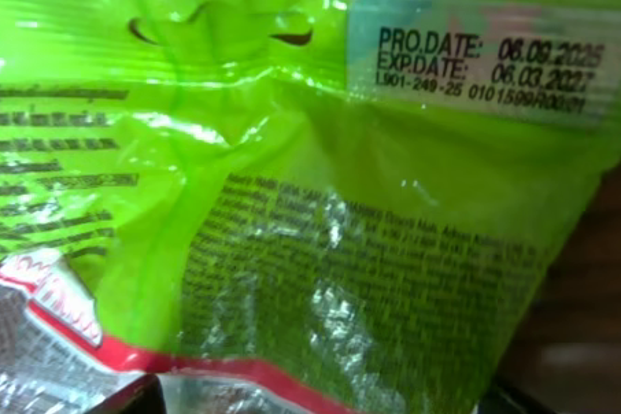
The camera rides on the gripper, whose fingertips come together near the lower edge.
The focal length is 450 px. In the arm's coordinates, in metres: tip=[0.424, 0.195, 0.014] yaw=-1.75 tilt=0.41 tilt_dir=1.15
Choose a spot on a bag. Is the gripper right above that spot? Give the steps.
Bag: pixel (336, 199)
Spot straight below the gripper: (317, 400)
Offset right in the image ≈ 0.004 m
Offset up in the image ≈ 0.044 m
Image right, in the arm's axes = (cos(yaw), sin(yaw)) = (cos(-1.75), sin(-1.75)) = (-0.178, -0.984)
Image up, in the arm's axes = (-sin(yaw), cos(yaw)) = (0.984, -0.178)
Move = offset right × image right + offset up × image up = 0.004 × (-0.178, -0.984) + 0.044 × (0.984, -0.178) = (0.043, -0.012) m
New position = tip + move = (0.424, 0.195) + (0.043, -0.012) = (0.467, 0.183) m
Distance to move = √(0.043² + (-0.012)²) = 0.045 m
Lined up (within 0.02 m)? 0.045 ≥ 0.02, so no
